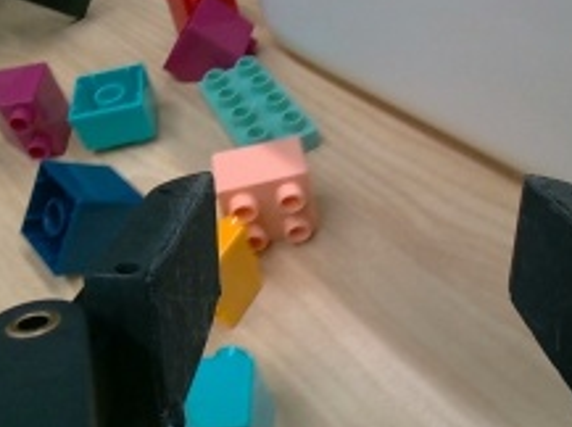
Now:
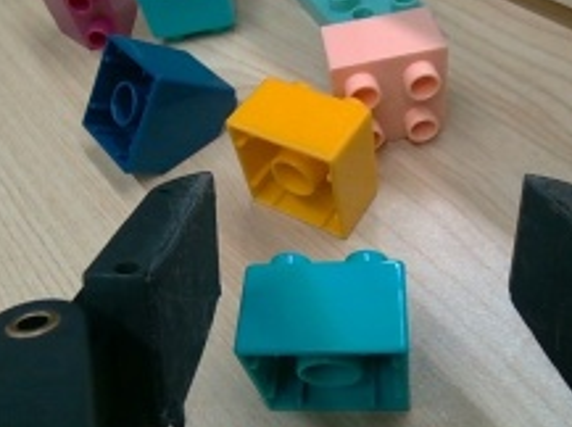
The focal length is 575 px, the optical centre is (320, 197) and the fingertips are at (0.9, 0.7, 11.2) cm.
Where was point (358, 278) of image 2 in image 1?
[221, 372]
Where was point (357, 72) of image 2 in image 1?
[238, 193]
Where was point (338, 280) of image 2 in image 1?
[208, 372]
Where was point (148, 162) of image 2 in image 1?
[76, 264]
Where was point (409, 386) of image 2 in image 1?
out of view
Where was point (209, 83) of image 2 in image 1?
[125, 199]
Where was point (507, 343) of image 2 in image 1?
[352, 414]
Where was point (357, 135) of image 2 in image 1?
[237, 241]
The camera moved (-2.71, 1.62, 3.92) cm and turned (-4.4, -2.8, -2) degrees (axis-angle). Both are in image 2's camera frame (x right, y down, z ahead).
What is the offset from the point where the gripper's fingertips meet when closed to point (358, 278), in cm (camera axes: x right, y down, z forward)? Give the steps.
Match in image 1: (221, 372)
Lens distortion: small
Corrected for the turn = (221, 372) rotated by (4.4, 2.8, 2) degrees = (246, 321)
Disparity in x = 246 - 358 = -112 px
Pixels from centre = 246 - 320 = -74 px
Depth = (focal length · move right - pixels from centre · move ahead) / disparity = (575 · (-2.71) - (-74) · 3.92) / (-112) = (-1558.25 - (-290.08)) / (-112) = -1268.17 / (-112) = 11.3 cm
Right of the camera = (x - centre x) · depth / focal length = (358 - 320) · 11.3 / 575 = 0.7 cm
Down from the camera = (y - centre y) · depth / focal length = (278 - 197) · 11.3 / 575 = 1.6 cm
From the fingertips = (right, down, depth) - fingertips = (0.7, 1.6, 11.3) - (0.9, 0.7, 11.2) = (-0.2, 0.9, 0.1) cm
If I closed now, would that point be between the fingertips? yes
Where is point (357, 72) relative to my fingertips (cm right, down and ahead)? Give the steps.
Match in image 1: (238, 193)
Lens distortion: small
Corrected for the turn = (238, 193) rotated by (4.4, 2.8, 2) degrees = (267, 147)
Disparity in x = 267 - 357 = -90 px
Pixels from centre = 267 - 320 = -53 px
Depth = (focal length · move right - pixels from centre · move ahead) / disparity = (575 · (-2.71) - (-53) · 3.92) / (-90) = (-1558.25 - (-207.76)) / (-90) = -1350.49 / (-90) = 15.0 cm
Right of the camera = (x - centre x) · depth / focal length = (357 - 320) · 15.0 / 575 = 1.0 cm
Down from the camera = (y - centre y) · depth / focal length = (72 - 197) · 15.0 / 575 = -3.3 cm
From the fingertips = (right, down, depth) - fingertips = (1.0, -3.3, 15.0) - (0.9, 0.7, 11.2) = (0.1, -4.0, 3.8) cm
If I closed now, would that point be between the fingertips? no
